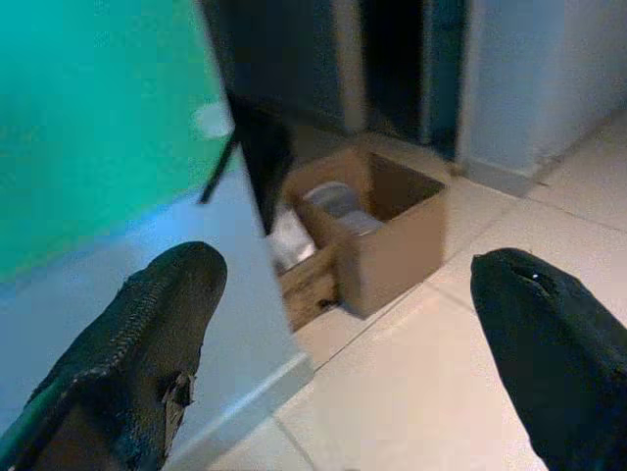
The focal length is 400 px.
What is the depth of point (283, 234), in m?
0.925
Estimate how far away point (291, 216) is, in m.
0.975
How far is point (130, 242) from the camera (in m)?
0.525
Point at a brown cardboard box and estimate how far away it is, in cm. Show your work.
Pixel: (379, 264)
Edge pixels: (325, 247), (442, 183)
Size in the image = √((442 - 325)² + (247 - 183)²) = 133 px
Actual size ≈ 33.2 cm
Depth = focal length × actual size / size in the image = 400 × 33.2 / 133 = 99.8 cm
